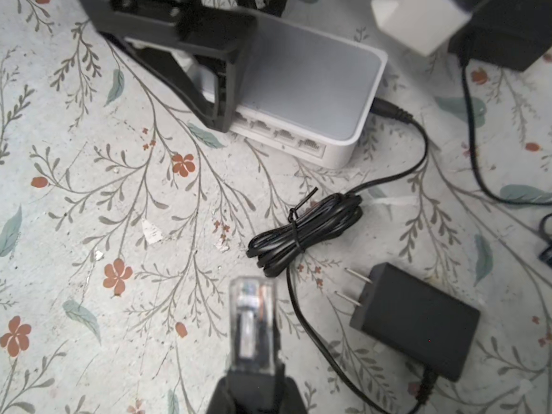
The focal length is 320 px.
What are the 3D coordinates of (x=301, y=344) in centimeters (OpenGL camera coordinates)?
(1.3, -7.1, -17.6)

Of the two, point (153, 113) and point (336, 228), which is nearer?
point (336, 228)

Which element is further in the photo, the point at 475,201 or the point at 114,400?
the point at 475,201

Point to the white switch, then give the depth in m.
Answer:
(312,77), 0.180 m

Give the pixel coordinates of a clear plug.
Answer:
[252, 325]

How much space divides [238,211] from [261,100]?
0.061 m

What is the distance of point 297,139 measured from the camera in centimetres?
17.8

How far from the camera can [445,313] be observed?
15.8cm

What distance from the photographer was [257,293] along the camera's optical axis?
3.12 inches

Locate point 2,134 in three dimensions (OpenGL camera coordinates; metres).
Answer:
(-0.181, 0.045, -0.202)

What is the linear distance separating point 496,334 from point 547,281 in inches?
1.64

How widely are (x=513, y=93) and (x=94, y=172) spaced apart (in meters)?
0.271

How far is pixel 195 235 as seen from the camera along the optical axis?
7.45 inches

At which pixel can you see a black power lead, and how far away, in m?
[392,111], 0.203 m

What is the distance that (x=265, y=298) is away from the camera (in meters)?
0.079

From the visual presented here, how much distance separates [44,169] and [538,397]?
308 mm

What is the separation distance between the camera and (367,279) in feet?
0.601

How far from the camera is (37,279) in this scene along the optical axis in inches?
7.13

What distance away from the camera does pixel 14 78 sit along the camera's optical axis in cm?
21.2
